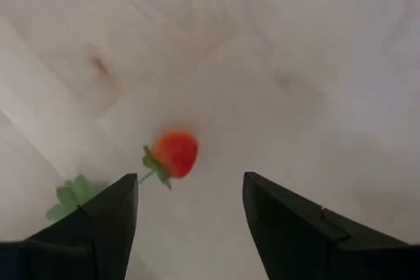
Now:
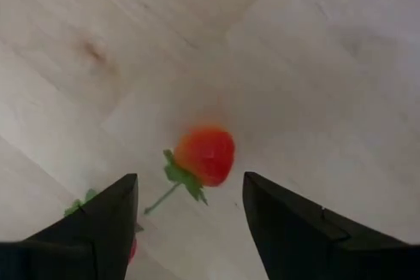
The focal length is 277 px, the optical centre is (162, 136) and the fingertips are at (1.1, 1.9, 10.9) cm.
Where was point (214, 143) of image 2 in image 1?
[183, 145]
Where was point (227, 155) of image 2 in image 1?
[192, 155]
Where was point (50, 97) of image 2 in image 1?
[59, 95]
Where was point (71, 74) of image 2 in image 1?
[79, 80]
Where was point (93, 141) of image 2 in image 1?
[87, 134]
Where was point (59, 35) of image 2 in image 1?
[75, 49]
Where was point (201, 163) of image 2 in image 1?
[171, 159]
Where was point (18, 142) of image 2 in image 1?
[26, 129]
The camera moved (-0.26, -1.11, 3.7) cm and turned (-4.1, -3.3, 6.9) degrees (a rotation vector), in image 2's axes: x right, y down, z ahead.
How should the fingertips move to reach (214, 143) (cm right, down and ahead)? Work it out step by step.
Match in image 1: (183, 145)
Lens distortion: small
Corrected for the turn = (183, 145) rotated by (4.1, 3.3, -6.9) degrees = (199, 122)
Disparity in y = 122 − 143 = -21 px
Pixels from centre = 122 − 136 = -14 px
Depth = (focal length × move down − pixels from centre × move ahead) ÷ disparity = (277 × (-1.11) − (-14) × 3.7) ÷ (-21) = (-307.47 − (-51.8)) ÷ (-21) = -255.67 ÷ (-21) = 12.2 cm
Right of the camera = (x − centre x) × depth ÷ focal length = (214 − 162) × 12.2 ÷ 277 = 2.3 cm
Down from the camera = (y − centre y) × depth ÷ focal length = (143 − 136) × 12.2 ÷ 277 = 0.3 cm
From the fingertips = (right, down, depth) − fingertips = (2.3, 0.3, 12.2) − (1.1, 1.9, 10.9) = (1.2, -1.6, 1.3) cm
Between the fingers? no
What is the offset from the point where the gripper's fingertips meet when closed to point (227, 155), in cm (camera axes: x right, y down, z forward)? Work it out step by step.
Match in image 1: (192, 155)
Lens distortion: small
Corrected for the turn = (192, 155) rotated by (4.1, 3.3, -6.9) degrees = (209, 131)
Disparity in y = 131 − 155 = -24 px
Pixels from centre = 131 − 136 = -5 px
Depth = (focal length × move down − pixels from centre × move ahead) ÷ disparity = (277 × (-1.11) − (-5) × 3.7) ÷ (-24) = (-307.47 − (-18.5)) ÷ (-24) = -288.97 ÷ (-24) = 12.0 cm
Right of the camera = (x − centre x) × depth ÷ focal length = (227 − 162) × 12.0 ÷ 277 = 2.8 cm
Down from the camera = (y − centre y) × depth ÷ focal length = (155 − 136) × 12.0 ÷ 277 = 0.8 cm
From the fingertips = (right, down, depth) − fingertips = (2.8, 0.8, 12.0) − (1.1, 1.9, 10.9) = (1.7, -1.1, 1.1) cm
Between the fingers? maybe
